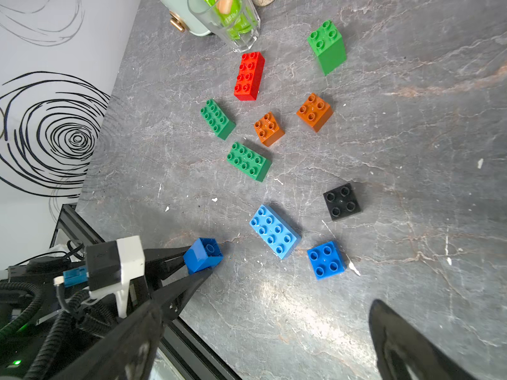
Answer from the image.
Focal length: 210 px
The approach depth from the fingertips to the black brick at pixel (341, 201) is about 14.2 centimeters.
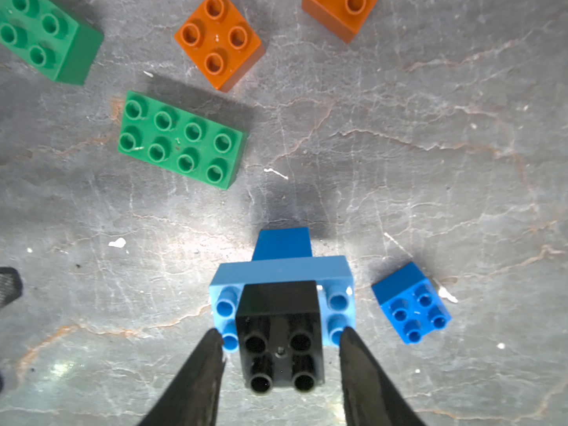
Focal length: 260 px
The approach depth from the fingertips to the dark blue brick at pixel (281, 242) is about 6.1 centimeters.
